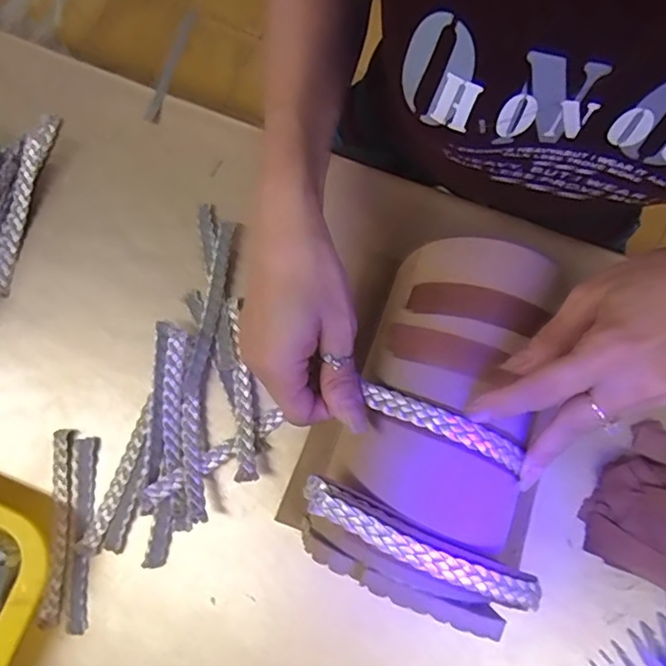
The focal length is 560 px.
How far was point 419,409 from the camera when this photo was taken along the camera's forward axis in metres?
0.300

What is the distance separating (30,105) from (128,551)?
14.71 inches

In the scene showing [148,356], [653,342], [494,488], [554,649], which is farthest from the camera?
[148,356]

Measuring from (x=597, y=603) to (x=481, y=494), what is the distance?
0.489 ft

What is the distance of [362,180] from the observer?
0.441 m

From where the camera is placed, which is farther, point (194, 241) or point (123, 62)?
point (123, 62)

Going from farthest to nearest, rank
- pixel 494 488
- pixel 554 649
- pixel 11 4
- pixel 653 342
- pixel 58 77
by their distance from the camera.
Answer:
pixel 11 4, pixel 58 77, pixel 554 649, pixel 494 488, pixel 653 342

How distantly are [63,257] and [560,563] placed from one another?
0.432 metres

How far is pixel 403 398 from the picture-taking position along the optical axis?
0.308m

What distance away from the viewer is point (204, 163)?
46.1 cm

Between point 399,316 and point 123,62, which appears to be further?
point 123,62

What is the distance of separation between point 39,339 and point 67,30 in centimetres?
112.3

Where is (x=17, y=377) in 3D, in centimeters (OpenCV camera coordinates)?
(-24.3, 3.5, 43.5)

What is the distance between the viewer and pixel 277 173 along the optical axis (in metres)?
0.316

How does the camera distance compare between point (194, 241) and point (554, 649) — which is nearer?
point (554, 649)

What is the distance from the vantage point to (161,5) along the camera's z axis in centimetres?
131.4

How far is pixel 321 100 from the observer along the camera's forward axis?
1.124 feet

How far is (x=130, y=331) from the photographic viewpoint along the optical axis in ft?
1.428

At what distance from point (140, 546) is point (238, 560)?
0.229 feet

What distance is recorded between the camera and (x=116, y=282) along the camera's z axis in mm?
444

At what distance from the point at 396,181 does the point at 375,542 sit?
0.279 metres

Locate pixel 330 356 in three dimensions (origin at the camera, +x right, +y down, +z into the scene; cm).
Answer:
(-0.1, 1.3, 31.0)

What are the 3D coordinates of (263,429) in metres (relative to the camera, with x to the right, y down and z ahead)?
(-0.051, 0.070, 0.413)
